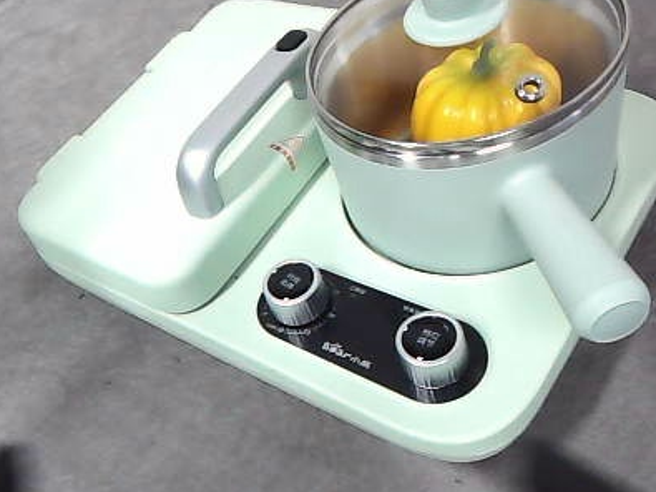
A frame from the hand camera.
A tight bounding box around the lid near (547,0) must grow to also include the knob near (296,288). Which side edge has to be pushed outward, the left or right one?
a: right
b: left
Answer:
b
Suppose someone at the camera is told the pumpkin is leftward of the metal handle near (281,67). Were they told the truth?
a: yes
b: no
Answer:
b
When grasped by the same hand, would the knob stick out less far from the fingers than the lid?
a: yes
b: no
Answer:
a
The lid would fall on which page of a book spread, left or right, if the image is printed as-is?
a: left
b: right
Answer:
b
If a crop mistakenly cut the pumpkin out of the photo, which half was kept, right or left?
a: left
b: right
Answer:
a
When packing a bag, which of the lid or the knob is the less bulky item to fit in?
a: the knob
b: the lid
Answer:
a
